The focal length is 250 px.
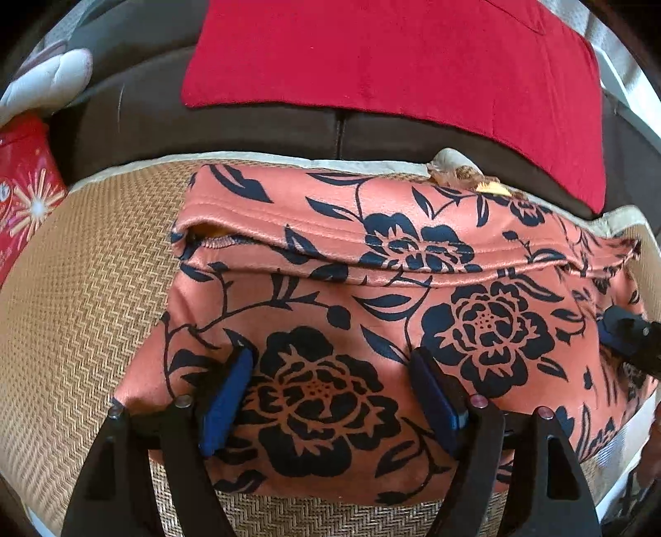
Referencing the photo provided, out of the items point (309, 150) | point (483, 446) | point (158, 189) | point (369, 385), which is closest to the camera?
point (483, 446)

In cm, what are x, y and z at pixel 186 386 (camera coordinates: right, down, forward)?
(-6.7, 4.8, 9.7)

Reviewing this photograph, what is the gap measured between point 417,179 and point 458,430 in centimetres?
30.9

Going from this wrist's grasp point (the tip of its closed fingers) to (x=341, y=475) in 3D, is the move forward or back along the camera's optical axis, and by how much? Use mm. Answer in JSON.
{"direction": "back", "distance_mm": 49}

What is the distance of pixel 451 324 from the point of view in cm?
13.4

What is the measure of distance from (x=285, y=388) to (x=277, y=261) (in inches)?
2.67

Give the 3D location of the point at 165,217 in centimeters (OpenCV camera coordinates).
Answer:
(-16.2, -6.3, 20.6)

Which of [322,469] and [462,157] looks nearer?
[322,469]

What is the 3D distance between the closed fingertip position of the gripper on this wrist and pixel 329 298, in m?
0.027

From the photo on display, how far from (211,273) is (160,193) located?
185mm

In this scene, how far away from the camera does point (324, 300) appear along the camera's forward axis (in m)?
0.135

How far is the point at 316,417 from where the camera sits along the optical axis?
0.099 metres

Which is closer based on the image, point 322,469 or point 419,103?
point 322,469

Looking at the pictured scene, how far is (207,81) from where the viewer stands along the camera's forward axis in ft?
0.828

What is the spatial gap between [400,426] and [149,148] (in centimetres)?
46.6

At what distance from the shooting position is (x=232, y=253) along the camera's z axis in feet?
0.452

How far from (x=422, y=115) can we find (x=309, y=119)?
16.7cm

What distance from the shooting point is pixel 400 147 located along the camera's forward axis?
0.341 metres

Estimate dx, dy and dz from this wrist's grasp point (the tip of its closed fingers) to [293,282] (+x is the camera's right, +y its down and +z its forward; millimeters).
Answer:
(-20, -34, 9)

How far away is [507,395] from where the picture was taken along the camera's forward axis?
10.0 cm

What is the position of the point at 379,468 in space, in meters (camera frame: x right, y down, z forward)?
(0.020, 0.076, 0.083)

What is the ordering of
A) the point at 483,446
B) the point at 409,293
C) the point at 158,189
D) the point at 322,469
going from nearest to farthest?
the point at 483,446 < the point at 322,469 < the point at 409,293 < the point at 158,189

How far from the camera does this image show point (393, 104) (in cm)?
29.6

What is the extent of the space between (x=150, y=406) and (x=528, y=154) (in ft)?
1.894

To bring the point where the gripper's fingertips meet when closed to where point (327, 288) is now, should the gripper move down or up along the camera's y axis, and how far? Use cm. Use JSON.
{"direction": "up", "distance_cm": 3.1}

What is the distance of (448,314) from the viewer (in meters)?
0.138

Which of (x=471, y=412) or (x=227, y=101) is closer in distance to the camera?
(x=471, y=412)
